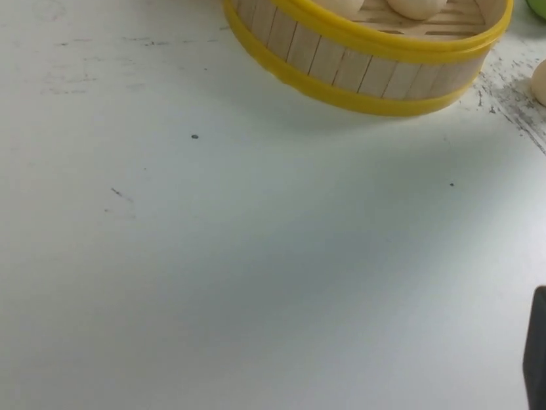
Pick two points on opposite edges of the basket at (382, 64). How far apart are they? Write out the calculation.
Actual size: about 20.7 cm
Opposite edges: (230, 26), (506, 26)
Size in pixels = 506 - 230 = 276 px
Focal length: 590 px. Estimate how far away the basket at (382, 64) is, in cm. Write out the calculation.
Depth = focal length * actual size / size in pixels = 590 * 20.7 / 276 = 44.2 cm
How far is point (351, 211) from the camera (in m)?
0.38
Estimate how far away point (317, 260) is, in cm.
35.1
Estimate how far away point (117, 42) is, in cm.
40.7
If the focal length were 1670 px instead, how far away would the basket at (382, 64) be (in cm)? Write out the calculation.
Depth = focal length * actual size / size in pixels = 1670 * 20.7 / 276 = 125.2 cm
